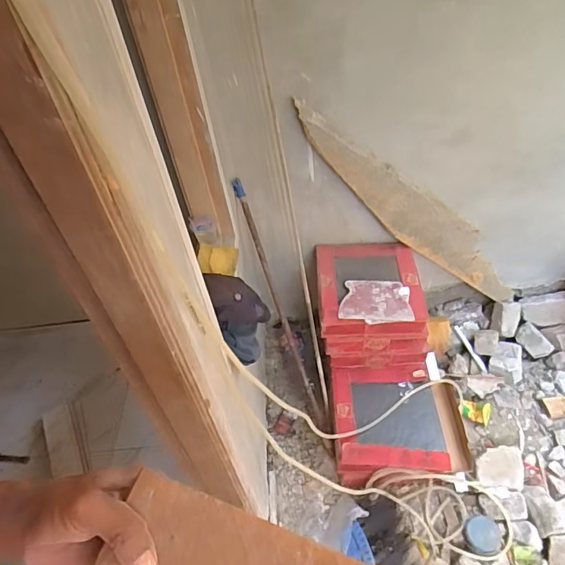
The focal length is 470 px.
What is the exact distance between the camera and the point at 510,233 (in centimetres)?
147.2

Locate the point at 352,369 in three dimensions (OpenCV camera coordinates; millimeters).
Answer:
(220, 275, 1493)

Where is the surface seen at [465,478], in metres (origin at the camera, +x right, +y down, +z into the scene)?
(0.506, 0.544, 1.311)

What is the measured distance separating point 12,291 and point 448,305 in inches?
64.72

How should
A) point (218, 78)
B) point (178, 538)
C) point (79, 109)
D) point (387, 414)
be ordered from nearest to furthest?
point (178, 538)
point (79, 109)
point (218, 78)
point (387, 414)

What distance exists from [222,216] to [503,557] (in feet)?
3.806

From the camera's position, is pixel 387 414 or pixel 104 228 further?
pixel 387 414

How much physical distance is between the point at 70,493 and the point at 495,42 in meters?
1.261

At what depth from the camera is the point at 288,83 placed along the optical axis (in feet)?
3.726

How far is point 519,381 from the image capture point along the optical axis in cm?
157.8

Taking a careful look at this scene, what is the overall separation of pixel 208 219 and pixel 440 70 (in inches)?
26.03

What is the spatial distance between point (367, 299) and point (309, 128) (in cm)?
50.6

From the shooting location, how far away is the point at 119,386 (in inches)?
67.56

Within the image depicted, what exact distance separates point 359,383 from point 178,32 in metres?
1.059

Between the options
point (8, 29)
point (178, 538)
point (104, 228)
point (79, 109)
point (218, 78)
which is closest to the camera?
point (178, 538)

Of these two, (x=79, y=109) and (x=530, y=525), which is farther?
(x=530, y=525)

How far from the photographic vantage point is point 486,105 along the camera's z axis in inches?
47.46

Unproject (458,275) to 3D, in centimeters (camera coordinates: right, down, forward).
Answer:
(59.3, -2.3, 160.3)

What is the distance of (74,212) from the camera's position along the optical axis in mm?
483

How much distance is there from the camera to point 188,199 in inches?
45.59

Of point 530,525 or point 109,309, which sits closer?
point 109,309

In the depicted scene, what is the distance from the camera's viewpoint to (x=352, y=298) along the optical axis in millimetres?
1391

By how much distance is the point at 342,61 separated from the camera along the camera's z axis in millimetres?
1086
